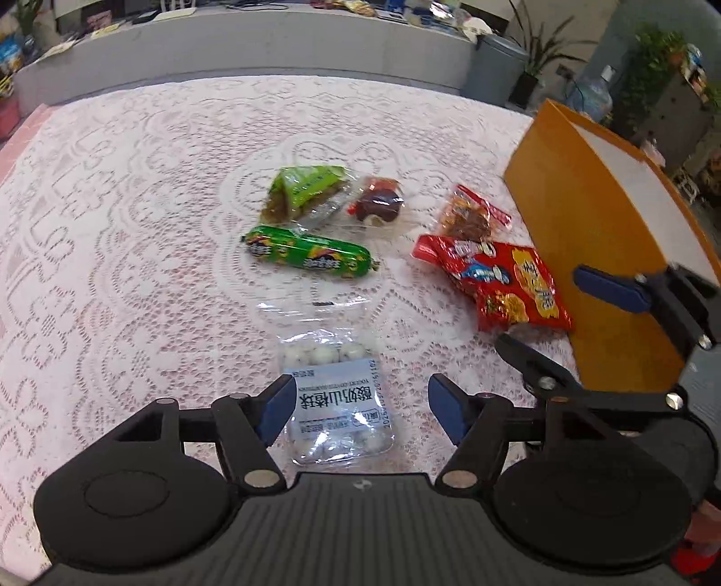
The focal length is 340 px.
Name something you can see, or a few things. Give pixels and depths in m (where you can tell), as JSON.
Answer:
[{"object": "dark brown sweet", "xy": [379, 205], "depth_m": 0.245}, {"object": "crinkly red crisp packet", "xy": [505, 280], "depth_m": 0.231}, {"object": "white lace-covered table", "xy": [135, 226]}]

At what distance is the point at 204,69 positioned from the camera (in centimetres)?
117.6

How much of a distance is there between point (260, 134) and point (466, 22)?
1.687 m

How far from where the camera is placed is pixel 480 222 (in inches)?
11.28

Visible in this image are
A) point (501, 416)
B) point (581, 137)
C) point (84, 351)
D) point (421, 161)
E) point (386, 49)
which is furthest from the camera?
point (386, 49)

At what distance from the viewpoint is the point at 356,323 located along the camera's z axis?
8.82 inches

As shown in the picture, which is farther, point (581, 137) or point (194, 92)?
point (194, 92)

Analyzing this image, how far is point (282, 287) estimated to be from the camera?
0.746 ft

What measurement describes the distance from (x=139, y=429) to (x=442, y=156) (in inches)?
14.90

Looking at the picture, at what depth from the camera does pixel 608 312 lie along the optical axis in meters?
0.213

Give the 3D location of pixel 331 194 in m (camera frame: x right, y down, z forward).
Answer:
(-0.022, -0.076, 0.230)

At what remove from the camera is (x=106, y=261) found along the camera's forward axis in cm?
20.6

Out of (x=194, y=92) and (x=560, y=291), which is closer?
(x=560, y=291)

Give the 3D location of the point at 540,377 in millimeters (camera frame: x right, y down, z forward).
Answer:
(83, 35, 137)

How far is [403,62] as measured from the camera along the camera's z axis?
4.457 feet

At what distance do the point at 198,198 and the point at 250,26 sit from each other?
56.29 inches

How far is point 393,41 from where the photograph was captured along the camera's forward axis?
124.3 cm

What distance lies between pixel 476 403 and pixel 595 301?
20.0cm
